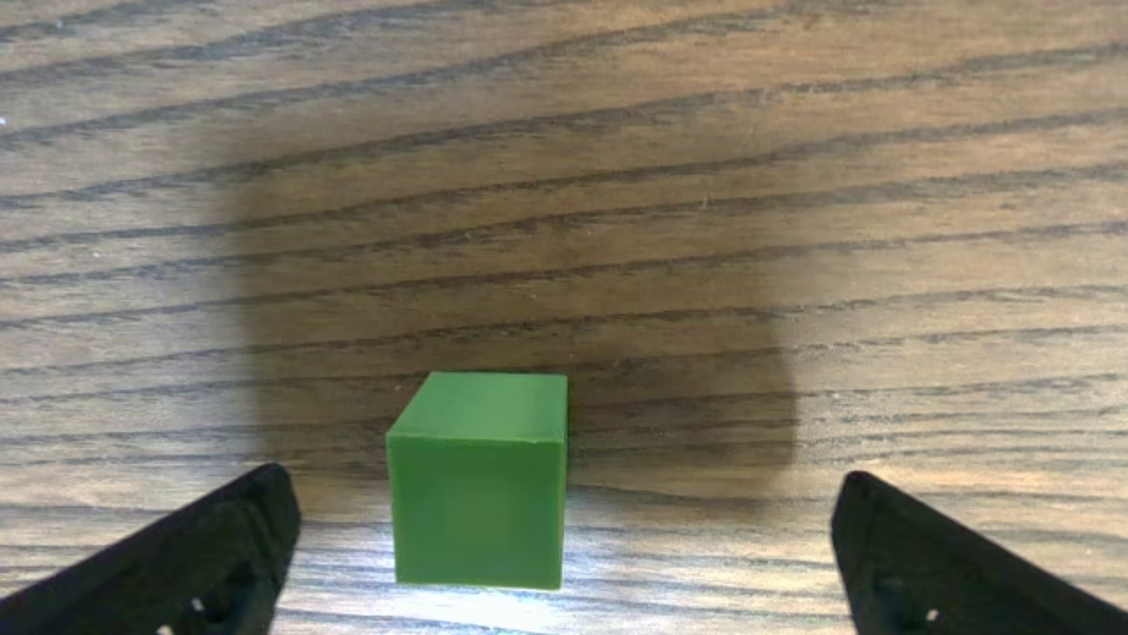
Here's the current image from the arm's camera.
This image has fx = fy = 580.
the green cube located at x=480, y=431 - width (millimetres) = 26
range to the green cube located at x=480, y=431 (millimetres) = 88
